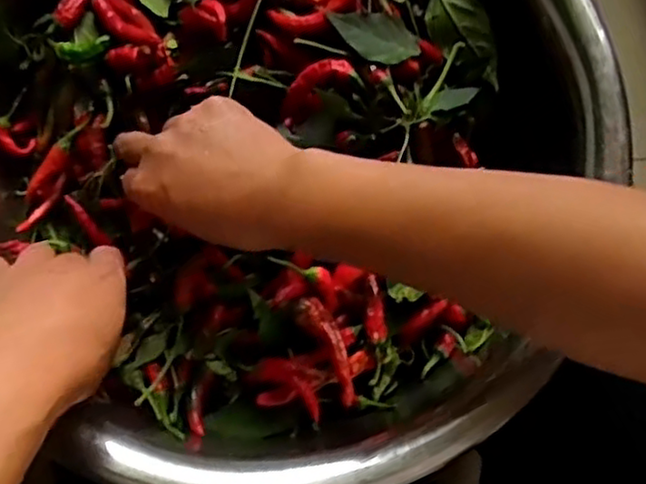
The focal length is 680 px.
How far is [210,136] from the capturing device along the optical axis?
0.353 metres

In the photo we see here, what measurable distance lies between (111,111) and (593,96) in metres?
0.286

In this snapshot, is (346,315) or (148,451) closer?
(148,451)

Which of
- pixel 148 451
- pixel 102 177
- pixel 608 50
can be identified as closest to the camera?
pixel 148 451

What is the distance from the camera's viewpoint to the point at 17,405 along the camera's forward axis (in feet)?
0.833

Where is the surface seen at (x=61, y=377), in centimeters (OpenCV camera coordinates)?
(-10.7, 5.5, 27.3)

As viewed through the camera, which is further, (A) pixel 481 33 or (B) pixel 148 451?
(A) pixel 481 33

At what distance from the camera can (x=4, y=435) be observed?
9.63 inches

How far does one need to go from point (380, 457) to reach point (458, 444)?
0.126 feet

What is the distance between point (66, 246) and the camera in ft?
1.413

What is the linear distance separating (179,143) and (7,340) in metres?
0.132

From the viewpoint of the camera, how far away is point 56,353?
0.278 m

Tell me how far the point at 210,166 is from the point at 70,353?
116 millimetres

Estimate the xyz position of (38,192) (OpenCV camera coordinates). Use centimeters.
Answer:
(-18.4, -3.2, 43.3)

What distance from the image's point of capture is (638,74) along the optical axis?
0.984 metres

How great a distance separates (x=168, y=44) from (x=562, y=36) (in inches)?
9.25

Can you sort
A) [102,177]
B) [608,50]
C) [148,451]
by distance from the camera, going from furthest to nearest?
[102,177], [608,50], [148,451]

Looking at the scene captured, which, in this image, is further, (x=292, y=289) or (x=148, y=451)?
(x=292, y=289)

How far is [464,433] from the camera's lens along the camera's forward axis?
1.094 feet

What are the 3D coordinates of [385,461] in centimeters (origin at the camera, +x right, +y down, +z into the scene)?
(3.0, 10.7, 33.4)

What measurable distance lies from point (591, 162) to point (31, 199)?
34.1cm

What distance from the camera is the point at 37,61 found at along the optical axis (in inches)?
16.80

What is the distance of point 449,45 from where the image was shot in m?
0.434
